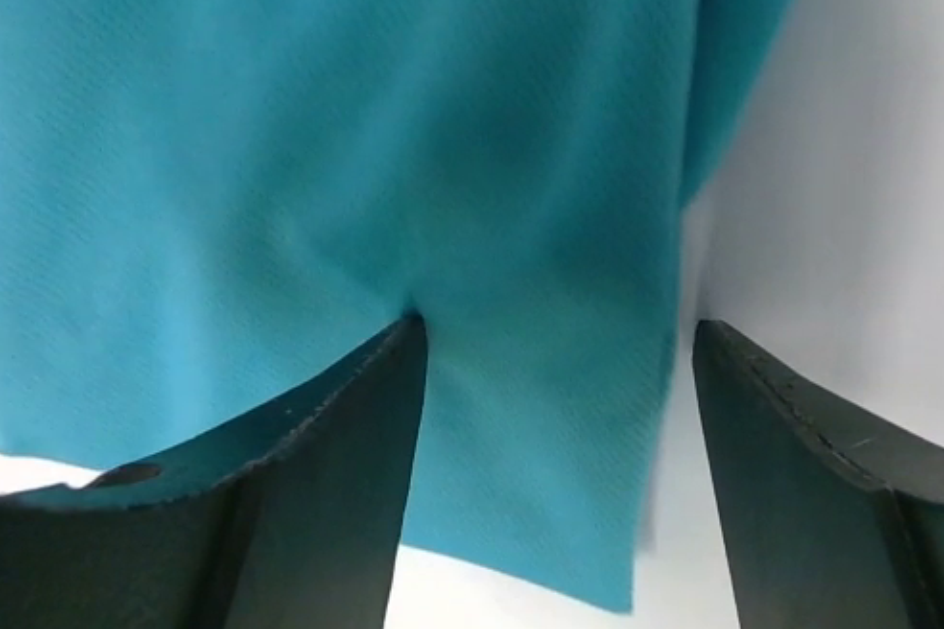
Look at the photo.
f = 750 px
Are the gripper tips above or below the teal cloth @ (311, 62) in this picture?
Below.
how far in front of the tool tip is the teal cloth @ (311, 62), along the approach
Roughly 0.9 in.
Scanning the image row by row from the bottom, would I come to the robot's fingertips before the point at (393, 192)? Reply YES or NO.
YES.
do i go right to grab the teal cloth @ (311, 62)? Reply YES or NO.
NO
